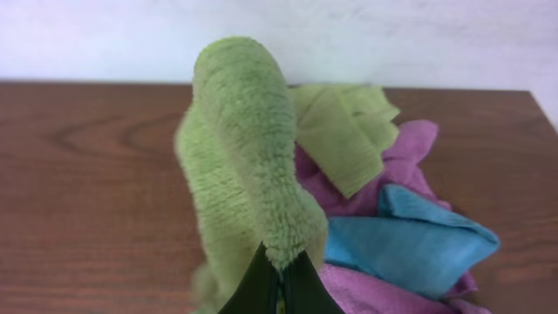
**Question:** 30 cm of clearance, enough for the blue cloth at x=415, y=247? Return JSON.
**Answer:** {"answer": true}

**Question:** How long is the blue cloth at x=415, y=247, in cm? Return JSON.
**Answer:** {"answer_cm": 17.5}

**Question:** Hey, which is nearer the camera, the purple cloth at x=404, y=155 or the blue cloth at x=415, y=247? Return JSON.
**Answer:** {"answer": "blue cloth"}

